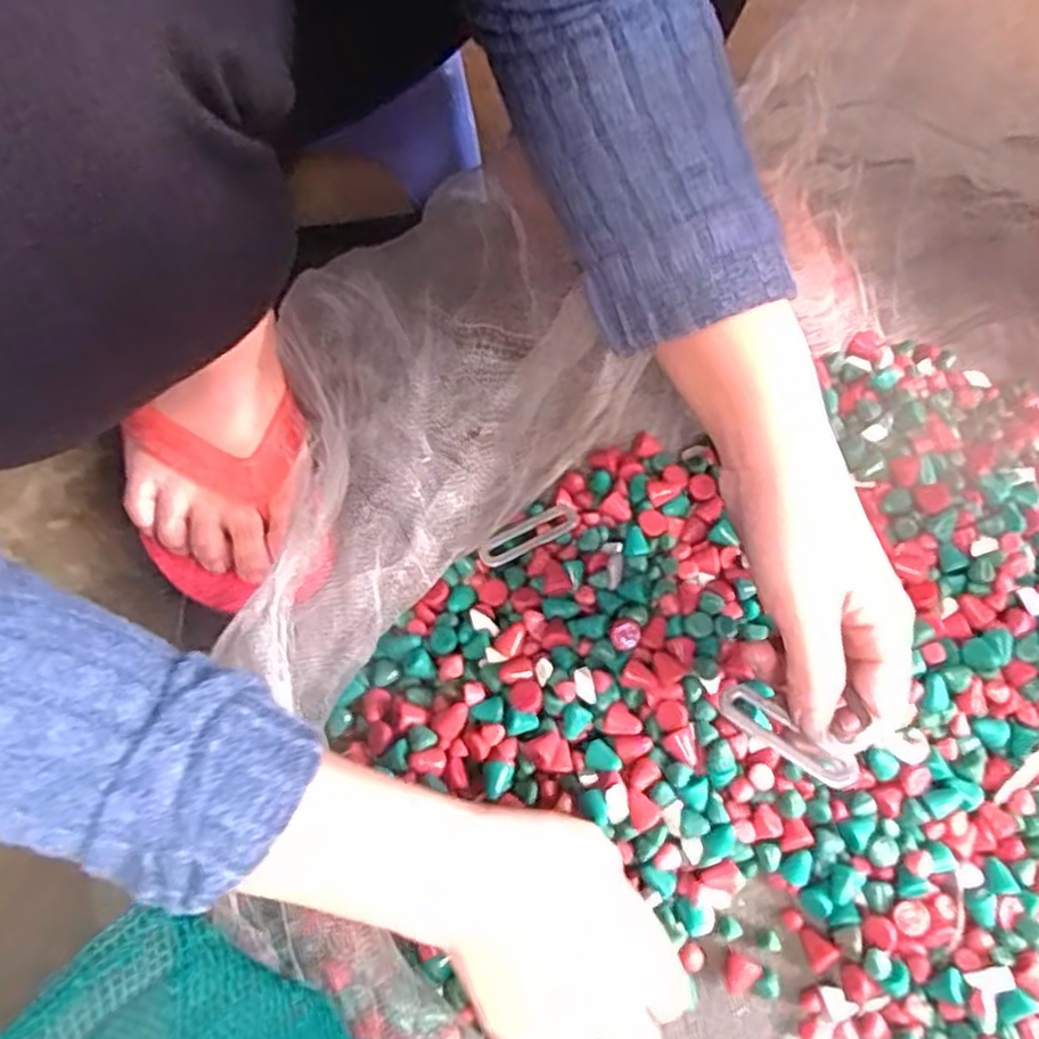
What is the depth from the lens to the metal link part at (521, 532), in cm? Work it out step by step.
Edges: (478, 557), (577, 512)
True size parallel to the image plane: about 5.7 cm
Apparent size = sqrt((577 - 478)^2 + (557 - 512)^2) = 109 px
Focal length: about 820 px
Distance from the camera = focal length * true size / apparent size = 820 * 5.7 / 109 = 42.9 cm
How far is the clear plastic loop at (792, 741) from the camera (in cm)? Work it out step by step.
Edges: (720, 691), (857, 781)
True size parallel to the image plane: about 6.1 cm
Apparent size = sqrt((857 - 720)^2 + (781 - 691)^2) = 164 px
Distance from the camera = focal length * true size / apparent size = 820 * 6.1 / 164 = 30.5 cm
